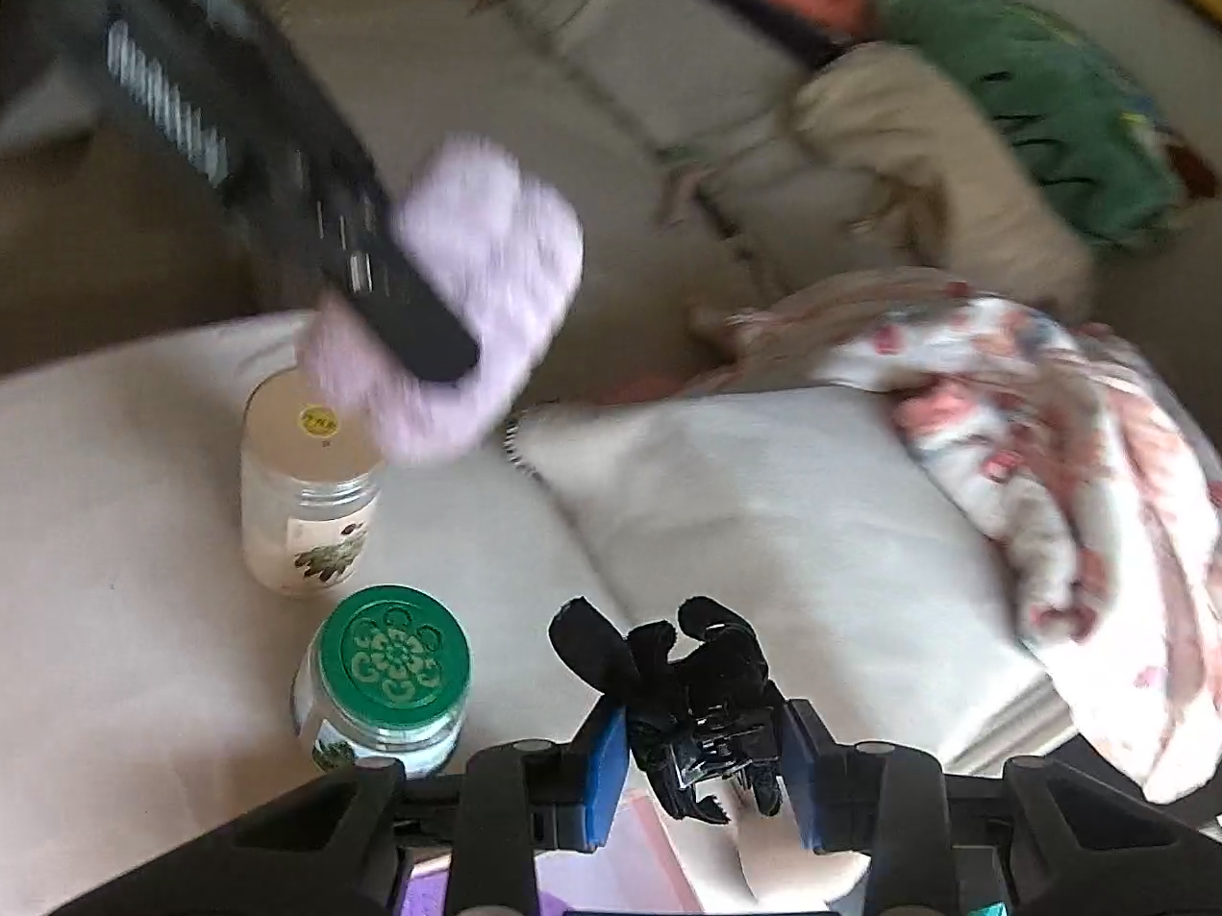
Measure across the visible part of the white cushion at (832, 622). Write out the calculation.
Actual span ≈ 24.7 cm
Opposite edges: (663, 403), (935, 756)
Apparent span = √((935 − 663)² + (756 − 403)²) = 446 px
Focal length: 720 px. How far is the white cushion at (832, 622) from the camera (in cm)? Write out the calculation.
Depth = focal length × actual span / apparent span = 720 × 24.7 / 446 = 39.9 cm
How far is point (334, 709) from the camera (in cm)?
27.4
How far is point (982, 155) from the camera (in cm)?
74.9
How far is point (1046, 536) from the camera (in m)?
0.43
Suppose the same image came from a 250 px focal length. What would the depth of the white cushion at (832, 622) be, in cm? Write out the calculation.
Depth = focal length × actual span / apparent span = 250 × 24.7 / 446 = 13.8 cm
